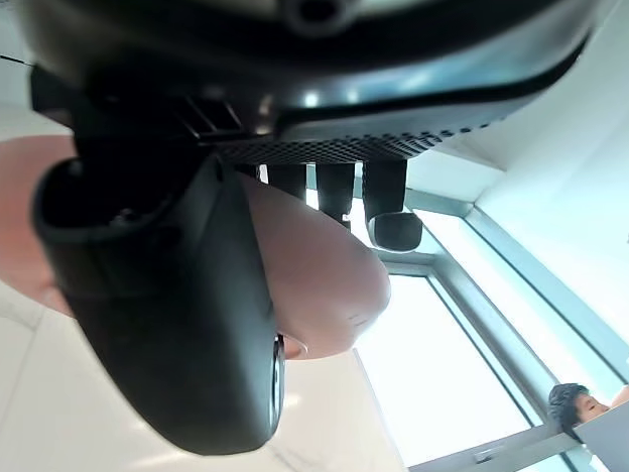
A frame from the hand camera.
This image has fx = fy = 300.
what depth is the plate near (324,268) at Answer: I'd say 9.4 cm.
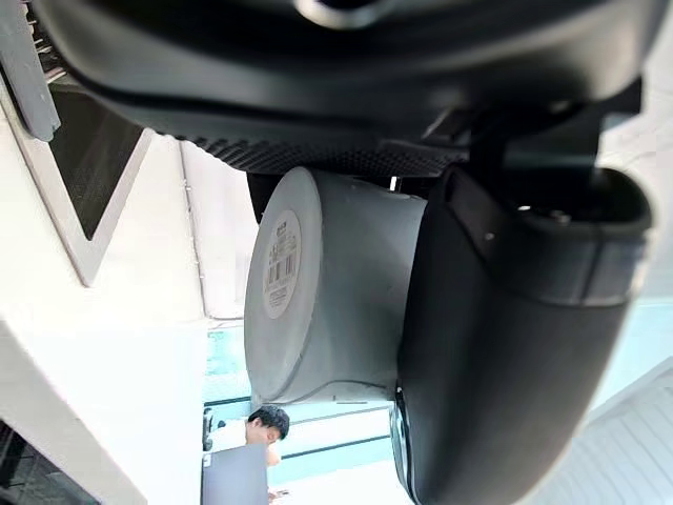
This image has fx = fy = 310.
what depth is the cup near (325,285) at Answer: I'd say 6.9 cm.
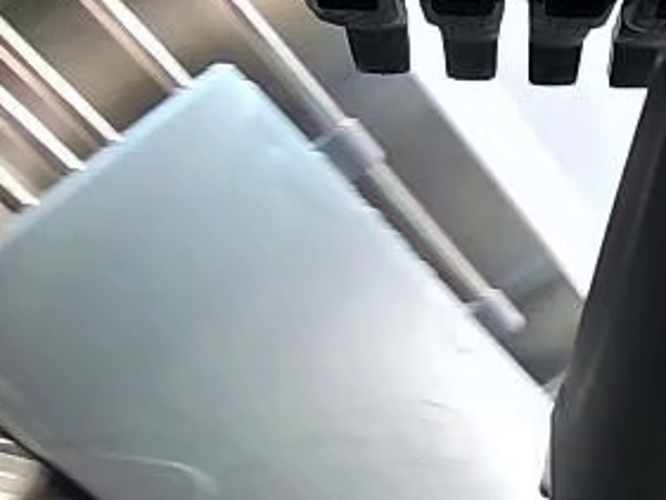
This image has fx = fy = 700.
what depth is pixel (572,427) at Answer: I'd say 6.2 cm.
